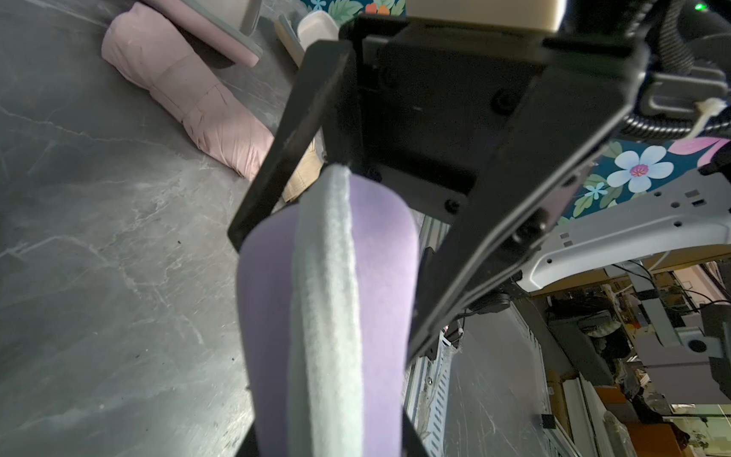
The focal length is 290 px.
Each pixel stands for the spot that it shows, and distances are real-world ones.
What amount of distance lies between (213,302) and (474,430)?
470 mm

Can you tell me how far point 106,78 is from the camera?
0.226 meters

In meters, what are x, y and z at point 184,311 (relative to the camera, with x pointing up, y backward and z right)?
(-0.062, -0.213, -0.145)

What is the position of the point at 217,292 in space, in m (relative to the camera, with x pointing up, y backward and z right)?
(-0.053, -0.239, -0.131)

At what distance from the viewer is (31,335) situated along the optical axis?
146mm

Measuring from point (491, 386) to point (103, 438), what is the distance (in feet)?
2.046

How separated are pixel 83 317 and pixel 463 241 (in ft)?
0.755

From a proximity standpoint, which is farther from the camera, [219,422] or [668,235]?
[668,235]

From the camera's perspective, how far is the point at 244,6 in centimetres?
37.1

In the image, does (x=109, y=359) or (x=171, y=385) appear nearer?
(x=109, y=359)

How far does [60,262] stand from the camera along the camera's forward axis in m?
0.165

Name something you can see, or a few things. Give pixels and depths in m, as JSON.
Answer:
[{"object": "sleeve", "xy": [231, 130], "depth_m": 0.264}, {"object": "pink umbrella", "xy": [190, 92], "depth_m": 0.238}]

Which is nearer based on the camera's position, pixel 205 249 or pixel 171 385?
pixel 171 385

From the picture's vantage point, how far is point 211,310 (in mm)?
230

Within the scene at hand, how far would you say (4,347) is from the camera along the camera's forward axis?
136 mm

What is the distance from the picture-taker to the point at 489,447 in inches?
19.87

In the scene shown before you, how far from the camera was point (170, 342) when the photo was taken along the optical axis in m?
0.199

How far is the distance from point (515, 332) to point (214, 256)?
849 mm
